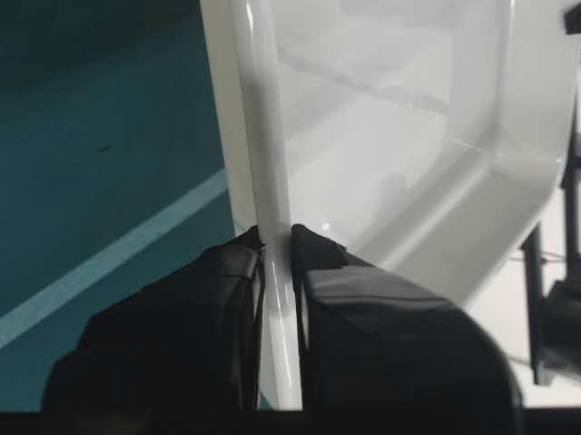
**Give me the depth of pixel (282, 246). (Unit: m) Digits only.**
0.147

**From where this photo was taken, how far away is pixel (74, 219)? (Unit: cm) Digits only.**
23.7

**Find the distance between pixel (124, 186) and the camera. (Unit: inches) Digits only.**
9.8

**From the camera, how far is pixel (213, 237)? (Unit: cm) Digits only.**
29.0

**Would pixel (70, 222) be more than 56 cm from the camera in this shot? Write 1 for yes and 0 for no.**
0

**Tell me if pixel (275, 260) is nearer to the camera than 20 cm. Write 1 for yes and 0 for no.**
1

